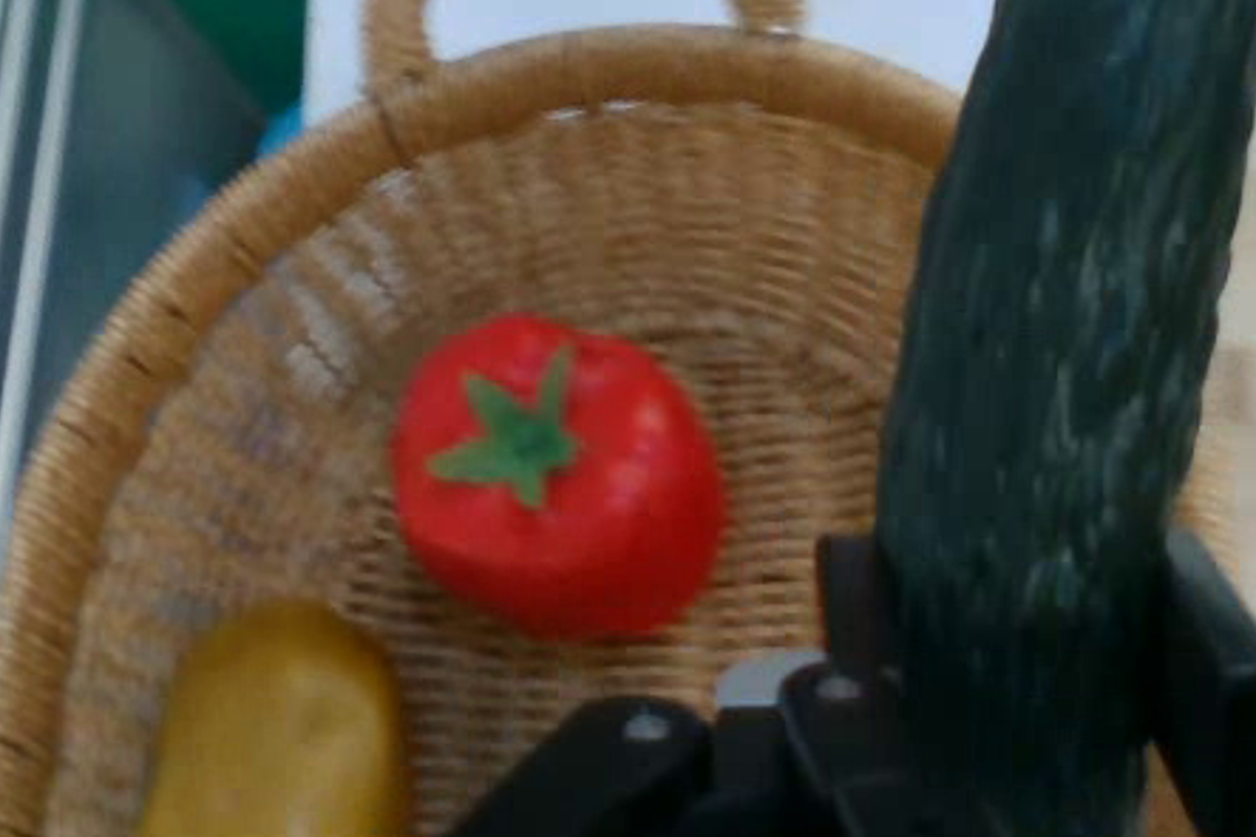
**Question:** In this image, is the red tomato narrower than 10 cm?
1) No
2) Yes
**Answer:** 2

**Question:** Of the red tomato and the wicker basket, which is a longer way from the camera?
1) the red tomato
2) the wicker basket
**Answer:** 2

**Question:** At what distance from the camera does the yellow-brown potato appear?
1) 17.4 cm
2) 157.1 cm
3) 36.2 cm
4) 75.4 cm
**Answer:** 3

